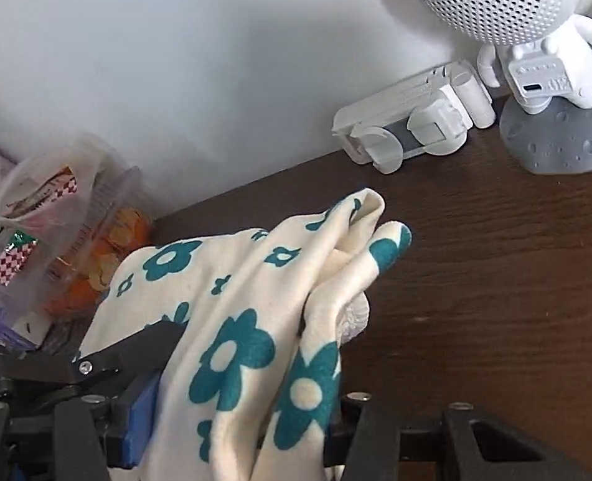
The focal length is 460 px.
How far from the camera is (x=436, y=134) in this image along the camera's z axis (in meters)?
0.236

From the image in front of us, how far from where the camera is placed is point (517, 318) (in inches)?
6.17

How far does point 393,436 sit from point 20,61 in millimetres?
471

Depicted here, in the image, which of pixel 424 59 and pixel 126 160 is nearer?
pixel 424 59

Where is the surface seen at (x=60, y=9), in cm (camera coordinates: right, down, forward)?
(-18.4, -19.4, 31.0)

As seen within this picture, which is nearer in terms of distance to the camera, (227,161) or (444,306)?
(444,306)

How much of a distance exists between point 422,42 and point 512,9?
0.355ft

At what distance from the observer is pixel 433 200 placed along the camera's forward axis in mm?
230

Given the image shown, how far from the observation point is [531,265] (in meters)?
0.166

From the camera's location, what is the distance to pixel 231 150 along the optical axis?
1.295ft

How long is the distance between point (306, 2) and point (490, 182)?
5.84 inches

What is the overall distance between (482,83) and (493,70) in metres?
0.023

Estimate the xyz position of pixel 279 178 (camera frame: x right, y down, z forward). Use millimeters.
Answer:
(-12, -49, 367)

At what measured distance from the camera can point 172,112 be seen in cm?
38.0

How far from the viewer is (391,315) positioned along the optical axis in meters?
0.202

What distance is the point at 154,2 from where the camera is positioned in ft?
0.932

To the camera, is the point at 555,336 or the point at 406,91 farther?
the point at 406,91

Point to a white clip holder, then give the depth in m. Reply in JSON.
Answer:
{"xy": [416, 123], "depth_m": 0.237}
